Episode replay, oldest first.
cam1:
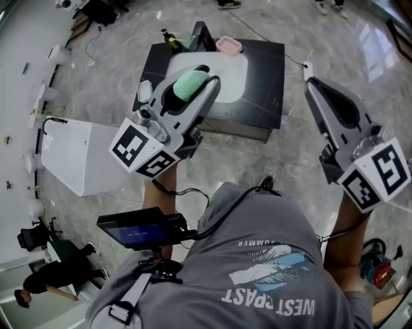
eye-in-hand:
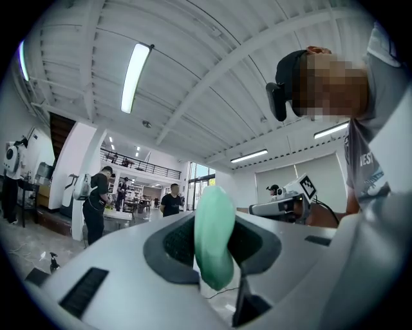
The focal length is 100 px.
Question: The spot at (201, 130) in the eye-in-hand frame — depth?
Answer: 2.31 m

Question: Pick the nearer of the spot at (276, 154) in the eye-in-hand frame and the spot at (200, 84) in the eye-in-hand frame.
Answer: The spot at (200, 84) in the eye-in-hand frame

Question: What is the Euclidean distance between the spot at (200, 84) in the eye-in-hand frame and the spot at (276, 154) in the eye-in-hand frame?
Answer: 3.48 m

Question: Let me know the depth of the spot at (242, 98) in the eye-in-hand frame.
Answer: 1.43 m

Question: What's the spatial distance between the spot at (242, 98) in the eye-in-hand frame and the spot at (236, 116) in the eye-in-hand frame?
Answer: 0.42 m

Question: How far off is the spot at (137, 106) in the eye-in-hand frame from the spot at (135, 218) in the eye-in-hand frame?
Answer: 3.90 m

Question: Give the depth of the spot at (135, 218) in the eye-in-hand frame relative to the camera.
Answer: 3.03 m

